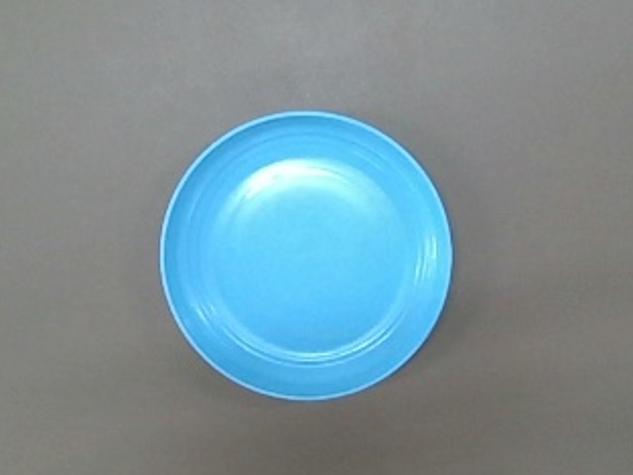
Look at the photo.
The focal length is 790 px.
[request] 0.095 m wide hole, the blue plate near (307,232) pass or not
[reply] no
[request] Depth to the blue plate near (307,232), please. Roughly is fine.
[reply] Close to 55 cm.
